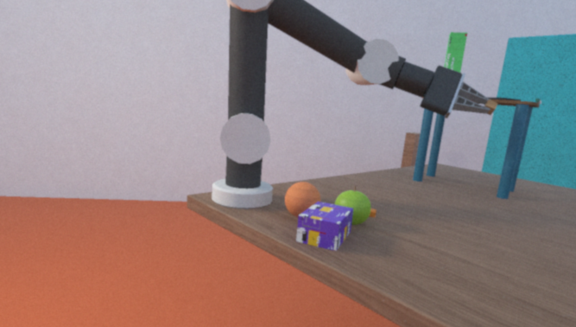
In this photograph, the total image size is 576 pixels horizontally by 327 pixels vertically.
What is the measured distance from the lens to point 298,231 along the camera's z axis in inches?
21.00

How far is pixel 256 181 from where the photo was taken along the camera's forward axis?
0.704 meters

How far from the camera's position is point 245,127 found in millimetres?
657

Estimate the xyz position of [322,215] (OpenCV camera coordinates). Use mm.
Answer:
(53, 81, 535)

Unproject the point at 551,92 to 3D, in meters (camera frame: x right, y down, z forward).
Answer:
(1.176, -0.317, 1.561)

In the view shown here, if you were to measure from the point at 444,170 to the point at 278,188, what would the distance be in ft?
2.630

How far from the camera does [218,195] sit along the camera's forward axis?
0.685 m

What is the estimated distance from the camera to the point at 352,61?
770 millimetres

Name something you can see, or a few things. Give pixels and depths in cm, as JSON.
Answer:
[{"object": "box", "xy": [325, 225], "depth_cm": 51.5}, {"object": "ball", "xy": [301, 197], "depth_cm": 62.1}]

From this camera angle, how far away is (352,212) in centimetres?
59.0

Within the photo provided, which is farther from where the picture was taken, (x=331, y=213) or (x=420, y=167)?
(x=420, y=167)

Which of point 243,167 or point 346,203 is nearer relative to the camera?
point 346,203

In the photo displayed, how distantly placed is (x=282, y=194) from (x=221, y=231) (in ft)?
6.468

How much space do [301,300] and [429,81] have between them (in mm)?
1392

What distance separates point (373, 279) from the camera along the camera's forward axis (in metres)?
0.435

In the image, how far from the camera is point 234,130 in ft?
2.153

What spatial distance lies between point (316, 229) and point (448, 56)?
0.828 meters
